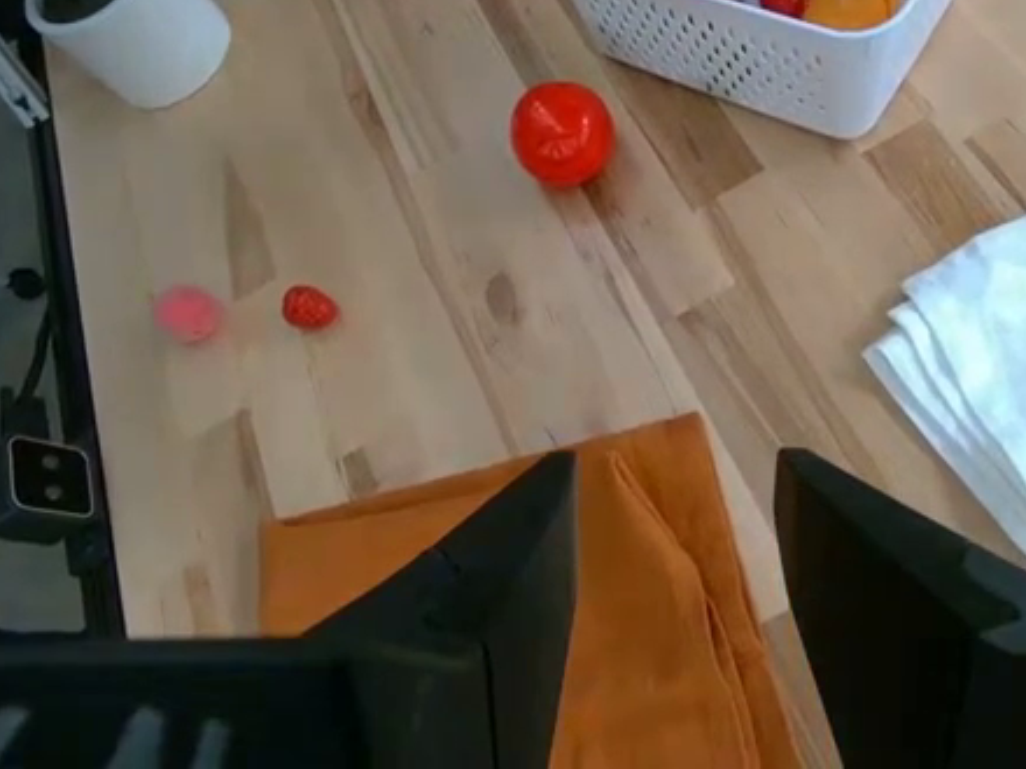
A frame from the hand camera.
- How much is the width of the red tomato-like ball seen at (563, 131) (centimetres)? Answer in JSON.
- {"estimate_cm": 5.4}
- If I'm looking through this camera, how far away is the orange cloth seen at (665, 695) (centimetres)? Answer in JSON.
- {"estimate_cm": 30.7}
- Judging from the image, how far is the orange cloth seen at (665, 695) from the red tomato-like ball seen at (563, 131) (centimetres)? Answer in JSON.
- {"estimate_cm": 27.0}
- At what distance from the camera does the red tomato-like ball seen at (563, 131) appear (centimetres)? Answer in JSON.
- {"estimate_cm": 38.9}
